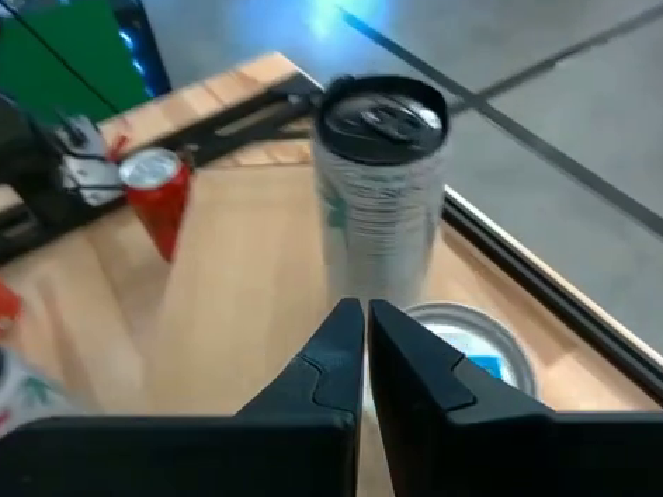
Let me check the distance from the surface at (295, 170) to the surface at (604, 223).
A. 0.734 m
B. 0.176 m
C. 0.359 m
D. 1.499 m
-> D. 1.499 m
What's the distance to the surface at (172, 201) from the camera position?
A. 0.627 m
B. 0.431 m
-> B. 0.431 m
Less than 0.4 m between the lens and the surface at (87, 236)?
A. Yes
B. No
-> B. No
What's the camera depth reading for the surface at (604, 223)?
A. 0.899 m
B. 1.535 m
C. 0.309 m
D. 0.527 m
-> B. 1.535 m
depth of the surface at (295, 170)
A. 0.379 m
B. 0.156 m
C. 0.243 m
D. 0.590 m
-> A. 0.379 m
